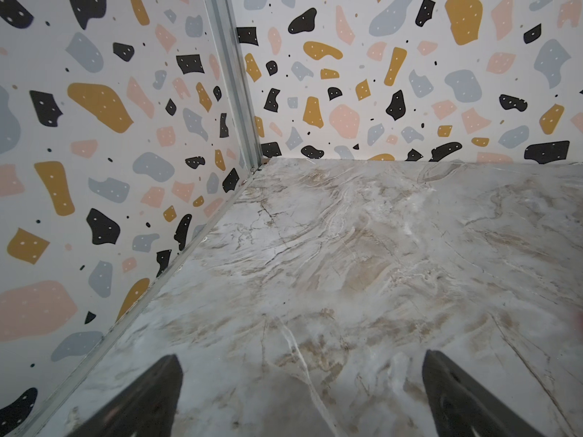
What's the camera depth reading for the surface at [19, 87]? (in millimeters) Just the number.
230

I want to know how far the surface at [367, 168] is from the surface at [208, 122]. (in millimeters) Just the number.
290

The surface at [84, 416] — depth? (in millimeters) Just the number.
188

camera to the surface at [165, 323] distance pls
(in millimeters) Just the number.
242

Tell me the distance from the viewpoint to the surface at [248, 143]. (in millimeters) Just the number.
532

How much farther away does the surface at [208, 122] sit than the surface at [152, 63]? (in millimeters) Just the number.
102

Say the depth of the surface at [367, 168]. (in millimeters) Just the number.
432

